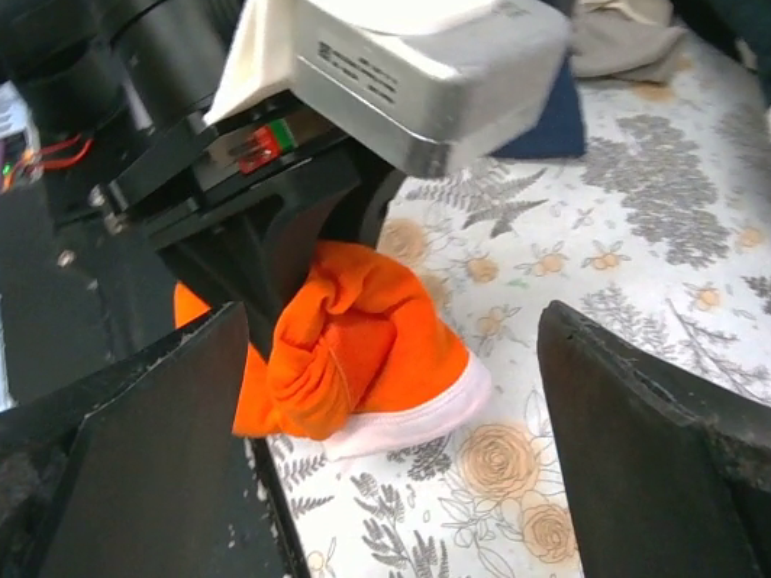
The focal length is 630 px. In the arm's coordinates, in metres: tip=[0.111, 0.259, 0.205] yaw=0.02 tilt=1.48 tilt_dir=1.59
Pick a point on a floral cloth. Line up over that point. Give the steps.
Floral cloth: at (661, 233)
Where the gripper would land: (405, 440)
Gap right in the picture: about 0.163 m
Gap up in the picture: about 0.161 m
Picture right, in the arm's axes = (cos(yaw), sin(yaw)) = (cos(0.02), sin(0.02)) = (1.000, 0.020)
Picture up, in the arm's axes = (-sin(yaw), cos(yaw)) = (-0.020, 1.000)
Move = gap right * picture right + gap up * picture up = 0.163 * (1.000, 0.020) + 0.161 * (-0.020, 1.000) = (0.160, 0.164) m
Goal = tip + move = (0.111, 0.259) + (0.160, 0.164) = (0.271, 0.423) m
Length of the move = sqrt(0.160^2 + 0.164^2) = 0.229 m
Lined up before moving (within 0.02 m)? 0.229 >= 0.02, so no
